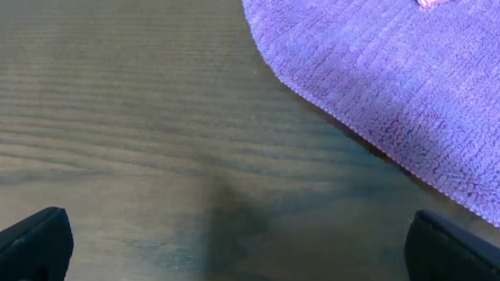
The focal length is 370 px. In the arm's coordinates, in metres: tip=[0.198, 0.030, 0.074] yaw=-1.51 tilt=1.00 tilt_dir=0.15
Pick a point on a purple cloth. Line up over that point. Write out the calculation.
Purple cloth: at (456, 80)
Going straight down, the gripper lands at: (257, 267)
Offset right in the picture ≈ 0.112 m
Offset up in the picture ≈ 0.091 m
Picture right, in the arm's axes = (cos(yaw), sin(yaw)) = (cos(-1.51), sin(-1.51)) = (0.061, -0.998)
Picture up, in the arm's axes = (-sin(yaw), cos(yaw)) = (0.998, 0.061)
Move = offset right · picture right + offset up · picture up = 0.112 · (0.061, -0.998) + 0.091 · (0.998, 0.061) = (0.098, -0.106) m
Goal = tip + move = (0.198, 0.030) + (0.098, -0.106) = (0.296, -0.076) m
Distance to move = √(0.098² + (-0.106)²) = 0.144 m
Already lined up (within 0.02 m)? 0.144 ≥ 0.02, so no
